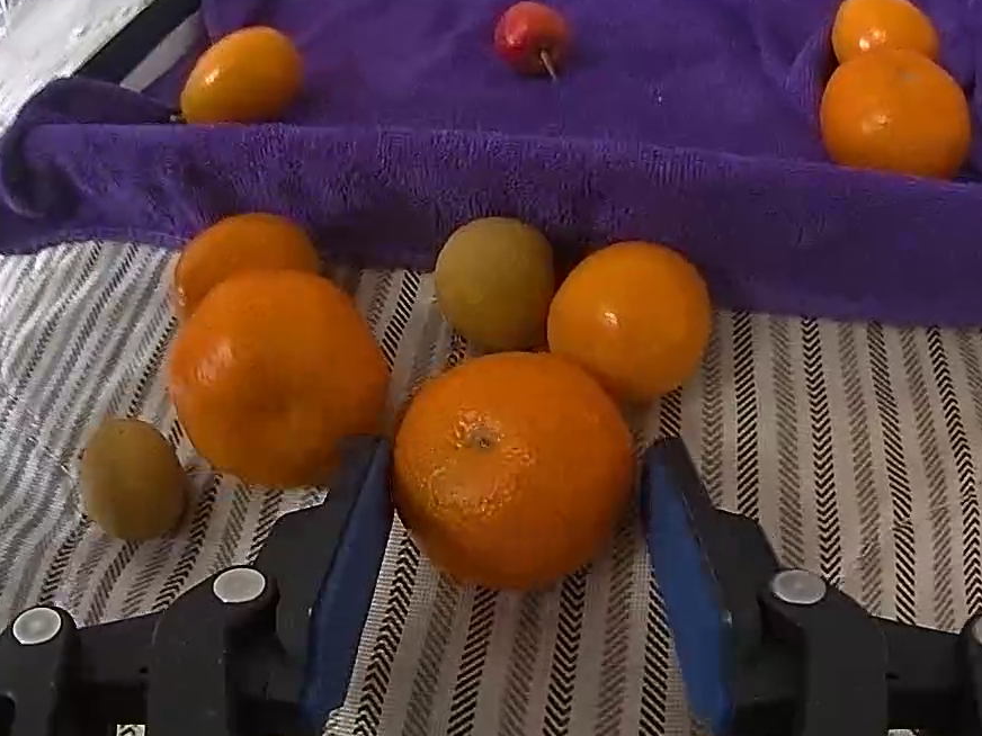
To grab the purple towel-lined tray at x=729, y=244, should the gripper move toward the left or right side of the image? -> right
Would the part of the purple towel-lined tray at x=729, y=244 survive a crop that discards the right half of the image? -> no
